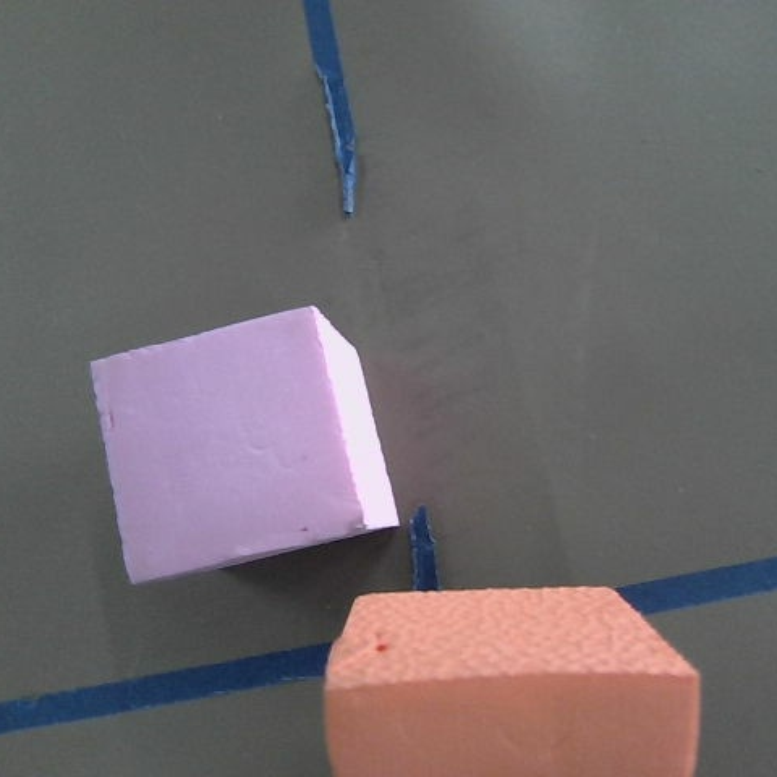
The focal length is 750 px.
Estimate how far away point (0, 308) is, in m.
0.264
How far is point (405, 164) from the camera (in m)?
0.264
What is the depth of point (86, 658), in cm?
24.1
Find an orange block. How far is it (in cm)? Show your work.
Pixel: (523, 680)
Endpoints: (326, 682), (698, 682)
Apparent size = 698 - 326 = 372 px
Physical size ≈ 5.5 cm
Distance = focal length × physical size / apparent size = 750 × 5.5 / 372 = 11.1 cm
